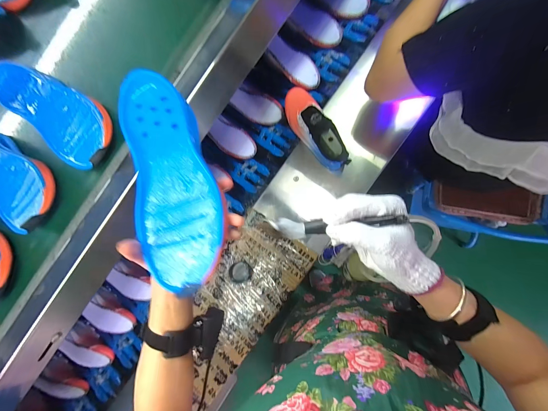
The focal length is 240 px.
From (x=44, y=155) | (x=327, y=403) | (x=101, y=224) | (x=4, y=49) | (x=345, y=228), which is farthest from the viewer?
(x=4, y=49)

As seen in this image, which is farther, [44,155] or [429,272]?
[44,155]

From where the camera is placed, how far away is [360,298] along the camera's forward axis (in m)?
0.539

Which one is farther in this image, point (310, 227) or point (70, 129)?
point (70, 129)

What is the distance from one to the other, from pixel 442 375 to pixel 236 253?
515 mm

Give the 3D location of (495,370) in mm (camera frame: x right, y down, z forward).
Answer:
(286, 213, 309)

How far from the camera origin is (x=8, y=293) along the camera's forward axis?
0.380 m

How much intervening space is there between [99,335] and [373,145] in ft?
3.492

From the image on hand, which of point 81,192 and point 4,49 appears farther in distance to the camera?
point 4,49

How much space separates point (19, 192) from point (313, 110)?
0.621 meters

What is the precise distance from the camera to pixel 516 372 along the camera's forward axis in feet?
0.954

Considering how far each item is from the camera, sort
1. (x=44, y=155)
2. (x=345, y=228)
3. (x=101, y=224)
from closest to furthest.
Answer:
(x=345, y=228) → (x=101, y=224) → (x=44, y=155)

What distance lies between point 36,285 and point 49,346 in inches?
5.15

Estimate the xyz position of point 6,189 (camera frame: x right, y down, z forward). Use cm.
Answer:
(-43.4, -2.6, 38.7)

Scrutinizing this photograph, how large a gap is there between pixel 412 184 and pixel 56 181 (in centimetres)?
112.0

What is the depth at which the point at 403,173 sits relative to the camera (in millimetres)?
1016

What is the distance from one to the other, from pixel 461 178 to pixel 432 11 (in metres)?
0.590

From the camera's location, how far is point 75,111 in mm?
375

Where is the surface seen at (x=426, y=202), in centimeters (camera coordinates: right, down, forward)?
(52.9, -1.2, 82.8)

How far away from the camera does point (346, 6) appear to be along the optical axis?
706 millimetres

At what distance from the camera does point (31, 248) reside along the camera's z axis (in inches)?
15.29

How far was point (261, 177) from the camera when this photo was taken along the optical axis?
0.747 metres

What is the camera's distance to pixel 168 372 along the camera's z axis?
12.68 inches
